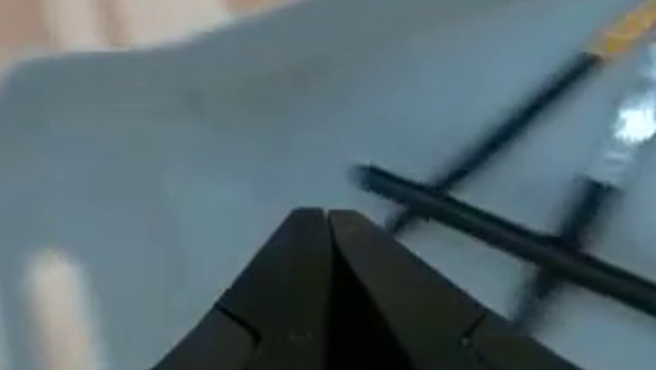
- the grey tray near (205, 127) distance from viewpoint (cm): 24
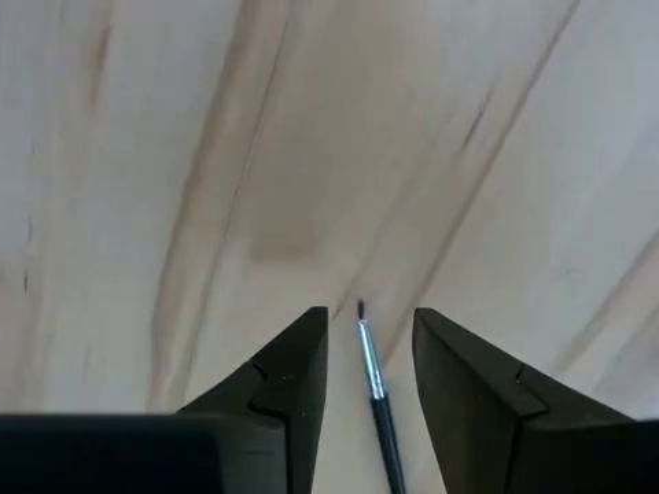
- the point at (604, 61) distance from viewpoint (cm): 11
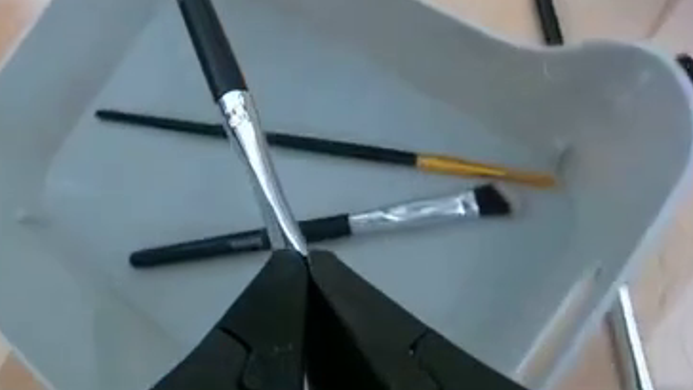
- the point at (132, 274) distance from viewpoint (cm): 22
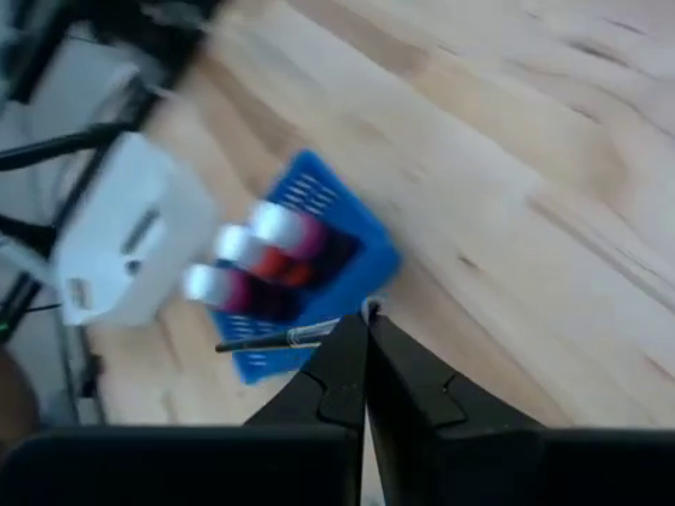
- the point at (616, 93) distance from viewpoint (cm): 28
